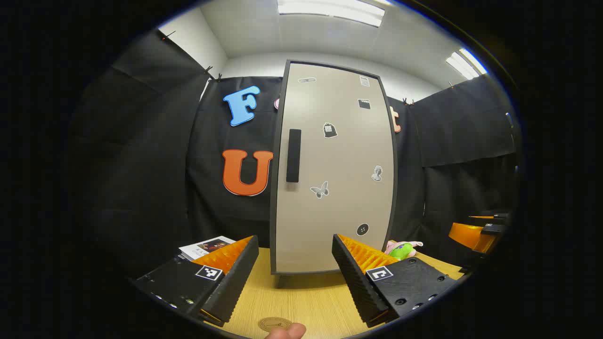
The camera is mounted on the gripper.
Measured from the camera, the farther of the spot at pixel (300, 75) and the spot at pixel (251, 109) is the spot at pixel (251, 109).
Measured from the camera, the farther of the dark handle seen at (293, 155) and the spot at pixel (270, 146) is the spot at pixel (270, 146).
Measured from the camera, the farther of the spot at pixel (183, 114) and the spot at pixel (225, 248) is the spot at pixel (183, 114).
As the crow flies, the spot at pixel (225, 248) to the dark handle seen at (293, 155) is 297 millimetres.
From the viewpoint of this photo, the spot at pixel (198, 198) is 731 millimetres away.
The distance from the spot at pixel (198, 198) to the spot at pixel (206, 171) is 191 millimetres.
The depth of the spot at pixel (206, 171) is 744 millimetres.
